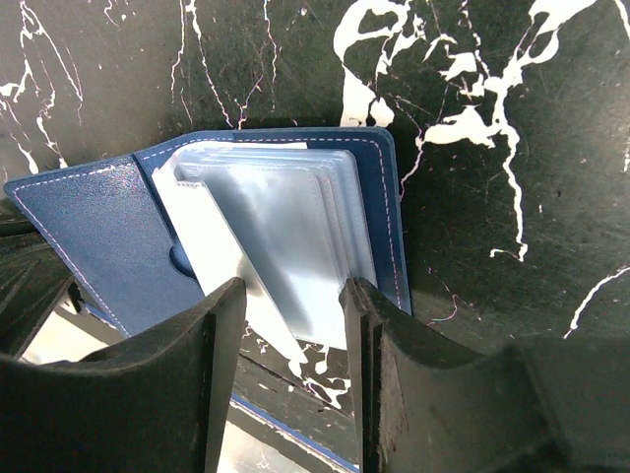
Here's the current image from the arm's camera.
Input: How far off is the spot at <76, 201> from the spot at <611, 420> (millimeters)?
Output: 178 millimetres.
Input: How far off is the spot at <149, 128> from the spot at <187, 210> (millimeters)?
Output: 50 millimetres.
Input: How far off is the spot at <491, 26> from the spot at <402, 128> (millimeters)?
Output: 34 millimetres.
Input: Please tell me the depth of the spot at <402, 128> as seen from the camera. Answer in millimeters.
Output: 116 millimetres.
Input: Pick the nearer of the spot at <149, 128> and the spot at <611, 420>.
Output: The spot at <611, 420>.
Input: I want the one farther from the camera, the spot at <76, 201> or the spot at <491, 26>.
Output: The spot at <76, 201>.
